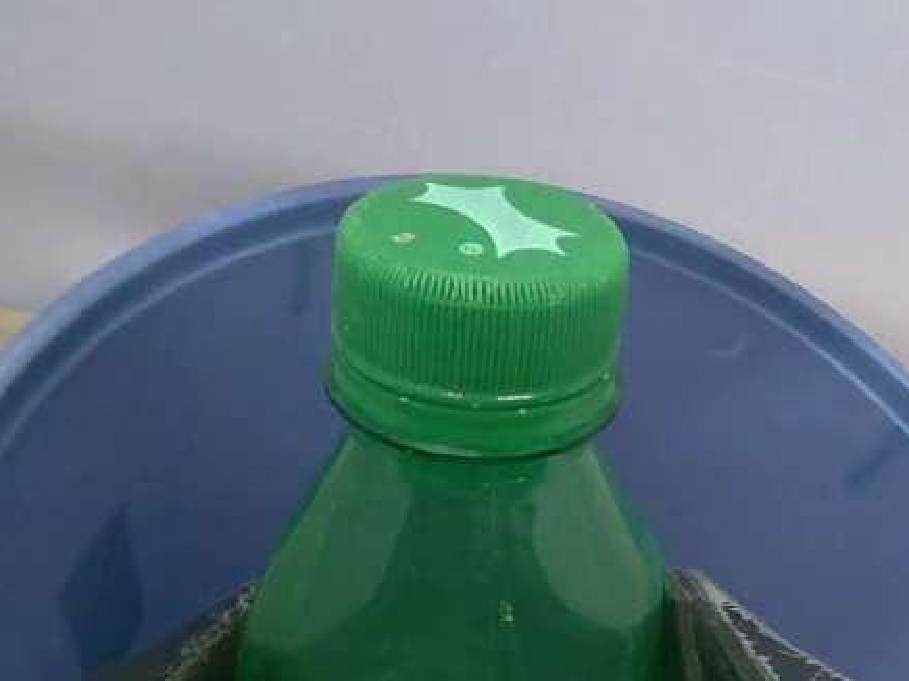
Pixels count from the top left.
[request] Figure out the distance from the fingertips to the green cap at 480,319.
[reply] Looks like 2.8 in.
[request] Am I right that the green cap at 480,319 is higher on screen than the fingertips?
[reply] Yes.
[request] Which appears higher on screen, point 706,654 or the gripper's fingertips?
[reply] The gripper's fingertips are higher in the image.
